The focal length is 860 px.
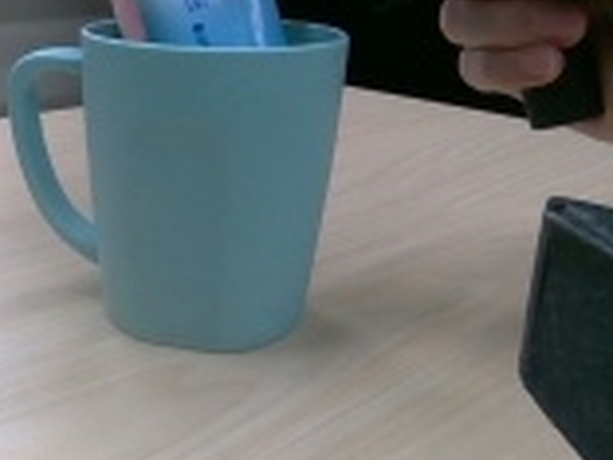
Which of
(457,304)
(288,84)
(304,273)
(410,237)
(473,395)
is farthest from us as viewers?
(410,237)

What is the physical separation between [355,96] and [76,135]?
10.16 inches

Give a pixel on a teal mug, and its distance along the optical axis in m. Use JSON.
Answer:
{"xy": [202, 182], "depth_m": 0.259}

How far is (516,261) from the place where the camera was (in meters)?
0.39

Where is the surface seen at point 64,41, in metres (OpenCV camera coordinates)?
(-0.507, -0.399, 1.731)

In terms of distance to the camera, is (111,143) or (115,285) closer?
(111,143)

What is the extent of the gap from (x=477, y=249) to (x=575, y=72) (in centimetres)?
12.3

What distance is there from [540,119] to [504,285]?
0.08 meters

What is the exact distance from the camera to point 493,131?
2.027ft

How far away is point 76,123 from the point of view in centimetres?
57.3

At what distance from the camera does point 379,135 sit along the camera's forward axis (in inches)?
23.27

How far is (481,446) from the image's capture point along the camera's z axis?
25.2 cm

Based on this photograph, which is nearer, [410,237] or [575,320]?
[575,320]

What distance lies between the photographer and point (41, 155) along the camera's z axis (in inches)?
11.85

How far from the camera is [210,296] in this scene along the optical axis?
27.7 centimetres

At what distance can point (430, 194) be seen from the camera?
1.547 ft

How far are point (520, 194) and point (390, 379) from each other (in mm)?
230

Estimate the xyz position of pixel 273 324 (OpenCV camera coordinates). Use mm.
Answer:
(-12, 32, 295)
